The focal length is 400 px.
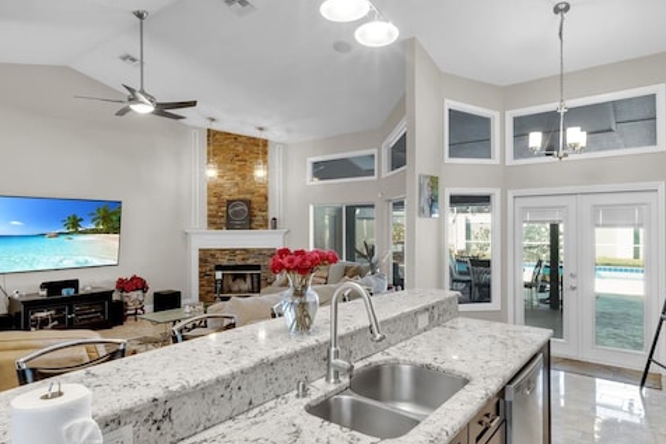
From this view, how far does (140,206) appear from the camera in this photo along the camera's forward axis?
696 centimetres

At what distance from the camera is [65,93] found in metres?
6.08

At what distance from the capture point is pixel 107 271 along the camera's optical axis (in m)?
6.45

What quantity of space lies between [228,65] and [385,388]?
465 cm

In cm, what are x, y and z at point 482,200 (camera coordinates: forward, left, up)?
(493, -181, 25)

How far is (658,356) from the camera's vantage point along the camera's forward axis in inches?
161

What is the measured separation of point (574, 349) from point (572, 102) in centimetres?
278

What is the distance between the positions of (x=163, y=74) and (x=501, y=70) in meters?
4.49

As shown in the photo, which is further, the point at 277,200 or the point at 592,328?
the point at 277,200

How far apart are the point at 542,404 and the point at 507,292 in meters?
2.85

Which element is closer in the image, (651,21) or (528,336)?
(528,336)

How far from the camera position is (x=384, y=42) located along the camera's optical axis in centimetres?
229

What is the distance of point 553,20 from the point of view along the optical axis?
365cm

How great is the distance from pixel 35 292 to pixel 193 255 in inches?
99.8

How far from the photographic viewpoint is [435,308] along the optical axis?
255 cm

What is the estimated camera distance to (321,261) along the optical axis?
1.75m

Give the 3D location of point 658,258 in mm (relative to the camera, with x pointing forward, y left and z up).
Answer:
(4101, -3303, -372)

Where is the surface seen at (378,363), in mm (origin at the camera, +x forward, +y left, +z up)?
(1852, -209, -652)

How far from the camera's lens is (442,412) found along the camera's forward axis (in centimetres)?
134

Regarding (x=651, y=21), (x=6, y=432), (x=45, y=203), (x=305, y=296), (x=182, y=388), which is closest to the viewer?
(x=6, y=432)

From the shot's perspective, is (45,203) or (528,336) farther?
(45,203)

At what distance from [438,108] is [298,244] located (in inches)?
168

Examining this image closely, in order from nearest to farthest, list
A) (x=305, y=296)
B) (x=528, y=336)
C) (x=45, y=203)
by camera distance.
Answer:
(x=305, y=296) < (x=528, y=336) < (x=45, y=203)
